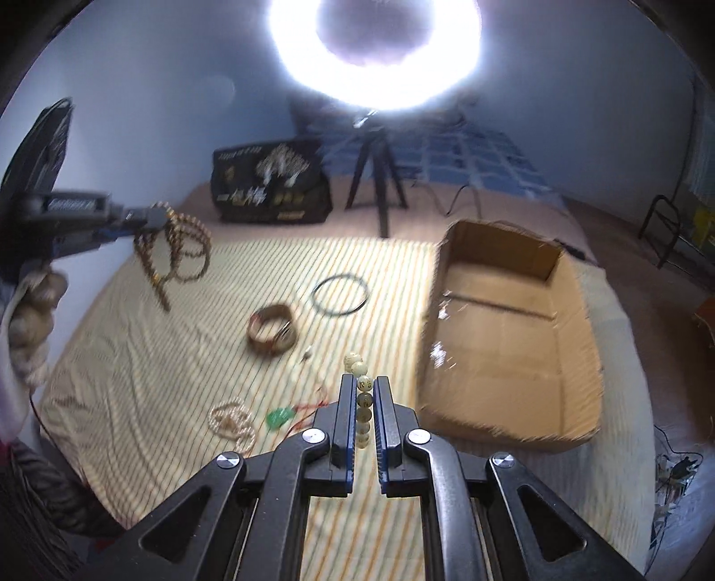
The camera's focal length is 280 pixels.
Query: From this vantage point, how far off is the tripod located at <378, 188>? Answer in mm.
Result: 396
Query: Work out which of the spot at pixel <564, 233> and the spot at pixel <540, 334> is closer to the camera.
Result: spot at pixel <540, 334>
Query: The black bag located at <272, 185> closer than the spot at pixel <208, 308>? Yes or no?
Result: no
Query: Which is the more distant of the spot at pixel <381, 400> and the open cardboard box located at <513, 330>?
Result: open cardboard box located at <513, 330>
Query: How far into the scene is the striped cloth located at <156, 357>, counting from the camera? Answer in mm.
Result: 289
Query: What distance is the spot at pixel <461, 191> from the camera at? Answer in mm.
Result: 538
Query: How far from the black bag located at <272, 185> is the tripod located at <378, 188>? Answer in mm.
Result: 187
